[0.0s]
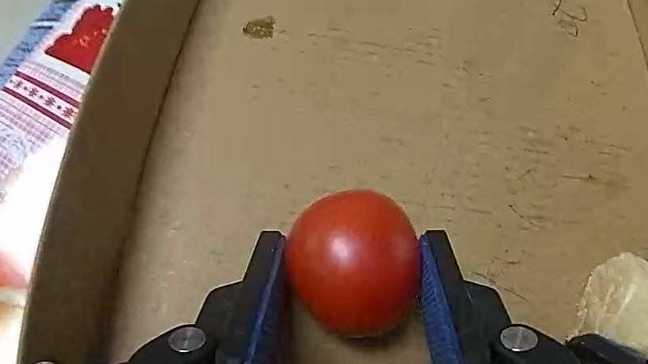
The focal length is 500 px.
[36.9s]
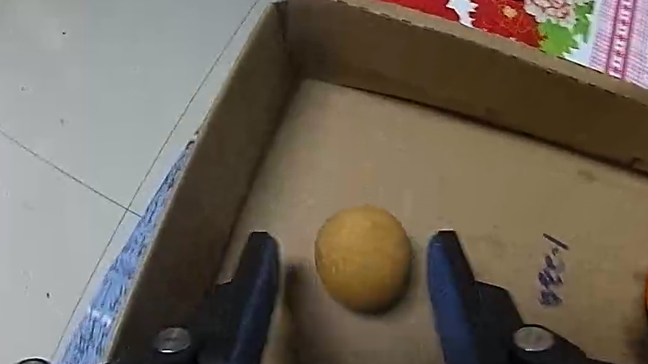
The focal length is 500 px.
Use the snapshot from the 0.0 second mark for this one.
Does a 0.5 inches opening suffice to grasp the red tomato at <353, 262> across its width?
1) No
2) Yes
1
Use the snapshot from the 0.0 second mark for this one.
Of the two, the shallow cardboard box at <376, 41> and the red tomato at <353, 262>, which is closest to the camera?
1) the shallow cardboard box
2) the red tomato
2
